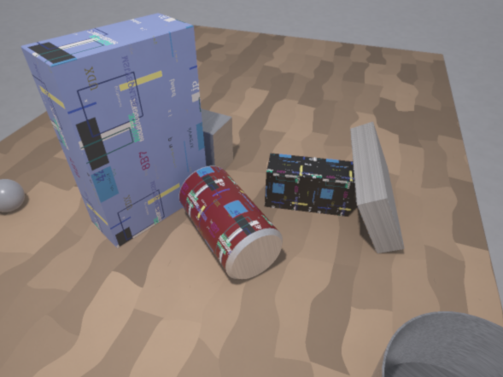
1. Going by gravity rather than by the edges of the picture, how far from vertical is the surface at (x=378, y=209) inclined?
~0°
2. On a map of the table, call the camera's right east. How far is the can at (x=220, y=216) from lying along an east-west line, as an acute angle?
~59°
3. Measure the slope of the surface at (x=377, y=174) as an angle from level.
~27°
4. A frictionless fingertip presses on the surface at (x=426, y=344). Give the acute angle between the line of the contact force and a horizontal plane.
~2°
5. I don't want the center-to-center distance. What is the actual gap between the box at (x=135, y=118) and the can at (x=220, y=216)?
~0.5 inches
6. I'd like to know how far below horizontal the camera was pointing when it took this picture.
~41°
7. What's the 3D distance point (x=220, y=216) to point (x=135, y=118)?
~4.9 inches
